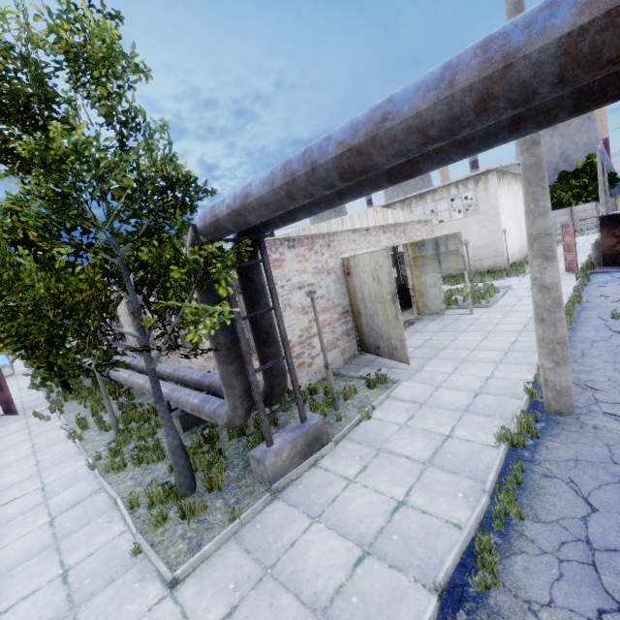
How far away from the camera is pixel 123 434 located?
9.36 meters

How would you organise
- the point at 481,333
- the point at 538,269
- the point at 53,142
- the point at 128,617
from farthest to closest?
the point at 481,333, the point at 538,269, the point at 53,142, the point at 128,617

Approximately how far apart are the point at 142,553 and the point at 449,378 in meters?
8.01

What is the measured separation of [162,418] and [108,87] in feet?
20.2

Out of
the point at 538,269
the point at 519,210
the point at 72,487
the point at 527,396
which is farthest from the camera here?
the point at 519,210

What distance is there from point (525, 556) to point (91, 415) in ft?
46.4

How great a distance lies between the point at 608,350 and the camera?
8.43 metres

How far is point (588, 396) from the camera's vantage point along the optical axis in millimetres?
6625

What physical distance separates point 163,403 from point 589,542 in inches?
270

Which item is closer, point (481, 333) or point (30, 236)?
point (30, 236)

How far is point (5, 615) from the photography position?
180 inches

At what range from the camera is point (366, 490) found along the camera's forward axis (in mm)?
5402

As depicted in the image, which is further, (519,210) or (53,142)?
(519,210)

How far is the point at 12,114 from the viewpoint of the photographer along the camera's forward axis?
4.49 metres

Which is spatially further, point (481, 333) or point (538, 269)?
point (481, 333)

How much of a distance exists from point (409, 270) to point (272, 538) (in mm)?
13929

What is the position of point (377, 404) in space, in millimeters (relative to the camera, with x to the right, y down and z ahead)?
(1766, 2478, 8133)

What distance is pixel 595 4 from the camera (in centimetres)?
178

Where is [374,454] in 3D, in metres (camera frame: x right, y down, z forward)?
(1.31, 2.94, 6.30)

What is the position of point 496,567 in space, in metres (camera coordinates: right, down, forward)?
(2.24, 3.09, 3.72)

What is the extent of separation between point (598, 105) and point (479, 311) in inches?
542

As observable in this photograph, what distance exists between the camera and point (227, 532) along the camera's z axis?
16.4 feet

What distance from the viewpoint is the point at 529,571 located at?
3633 mm
